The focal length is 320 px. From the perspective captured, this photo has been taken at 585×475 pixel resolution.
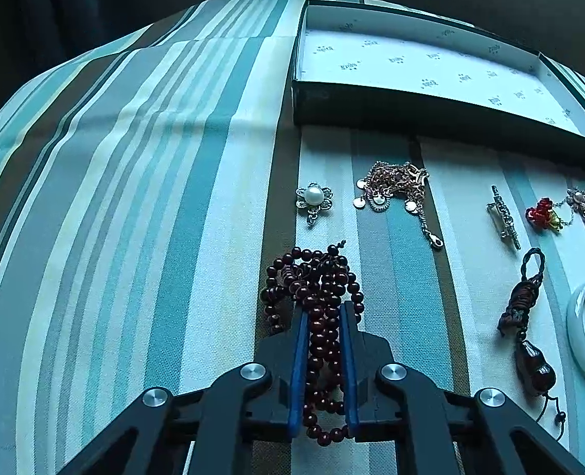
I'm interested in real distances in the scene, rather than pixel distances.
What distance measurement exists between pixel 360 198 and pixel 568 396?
6.85 inches

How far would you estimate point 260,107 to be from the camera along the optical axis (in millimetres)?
225

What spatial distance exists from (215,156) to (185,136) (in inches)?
1.33

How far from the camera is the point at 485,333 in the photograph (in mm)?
134

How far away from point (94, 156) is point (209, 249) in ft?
0.441

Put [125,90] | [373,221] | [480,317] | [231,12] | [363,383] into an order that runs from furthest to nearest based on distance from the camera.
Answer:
[231,12], [125,90], [373,221], [480,317], [363,383]

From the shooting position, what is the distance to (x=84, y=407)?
0.114 metres

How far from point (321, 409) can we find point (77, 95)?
1.165 ft

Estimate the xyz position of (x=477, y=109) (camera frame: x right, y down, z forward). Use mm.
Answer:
(126, -89, 179)

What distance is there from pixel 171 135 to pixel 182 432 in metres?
0.199

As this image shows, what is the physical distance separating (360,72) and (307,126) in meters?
0.099

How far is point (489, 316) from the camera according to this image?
139 millimetres

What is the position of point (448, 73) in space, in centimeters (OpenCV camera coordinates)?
(15.9, -17.3, 26.9)

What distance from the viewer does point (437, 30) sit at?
0.980 ft

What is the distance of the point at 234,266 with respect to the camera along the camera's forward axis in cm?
15.7

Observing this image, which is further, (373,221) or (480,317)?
(373,221)

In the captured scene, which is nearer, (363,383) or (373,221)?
(363,383)

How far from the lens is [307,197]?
0.565 feet

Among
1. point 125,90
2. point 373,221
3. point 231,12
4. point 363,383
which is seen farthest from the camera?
point 231,12

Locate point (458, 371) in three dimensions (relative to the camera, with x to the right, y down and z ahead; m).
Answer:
(0.077, 0.065, 0.125)

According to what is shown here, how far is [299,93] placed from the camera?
0.187 metres

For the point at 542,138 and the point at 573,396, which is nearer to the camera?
the point at 573,396

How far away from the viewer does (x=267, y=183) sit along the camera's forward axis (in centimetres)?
18.5
